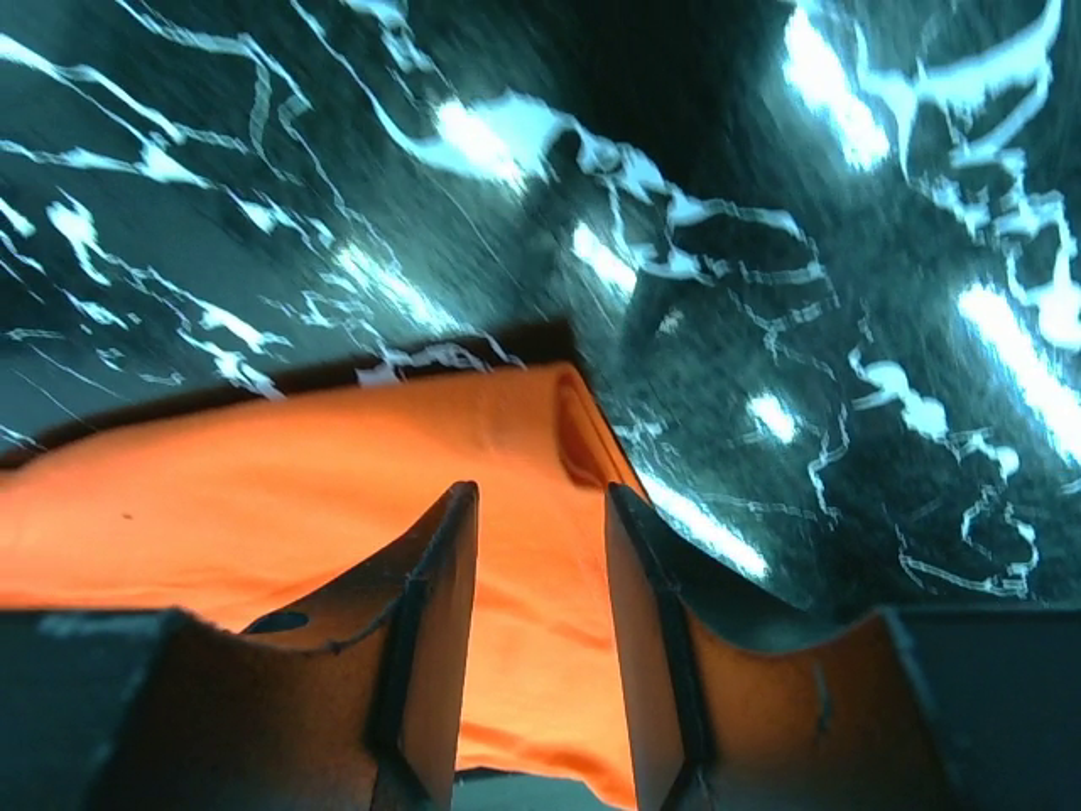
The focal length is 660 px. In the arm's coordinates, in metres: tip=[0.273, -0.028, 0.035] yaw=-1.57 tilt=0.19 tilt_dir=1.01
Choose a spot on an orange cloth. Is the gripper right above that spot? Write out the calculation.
Orange cloth: at (220, 514)
Spot straight below the gripper: (552, 435)
Gap right in the image ~ -0.113 m
Gap up in the image ~ -0.060 m
Image right, in the arm's axes = (cos(yaw), sin(yaw)) = (cos(-1.57), sin(-1.57)) = (0.001, -1.000)
Image up, in the arm's axes = (-sin(yaw), cos(yaw)) = (1.000, 0.001)
Move = gap right * image right + gap up * image up = -0.113 * (0.001, -1.000) + (-0.060) * (1.000, 0.001) = (-0.060, 0.113) m
New position = tip + move = (0.273, -0.028) + (-0.060, 0.113) = (0.213, 0.085) m
Distance to move = sqrt((-0.060)**2 + 0.113**2) = 0.128 m
Lined up (within 0.02 m)? 0.128 >= 0.02, so no
